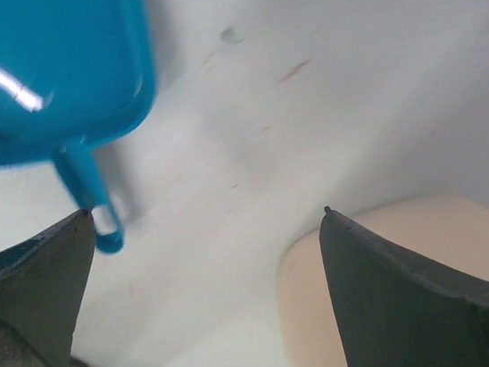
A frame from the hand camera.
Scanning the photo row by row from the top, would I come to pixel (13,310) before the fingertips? No.
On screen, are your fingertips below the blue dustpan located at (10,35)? Yes.
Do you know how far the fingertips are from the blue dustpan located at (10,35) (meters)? My estimate: 0.142 metres.
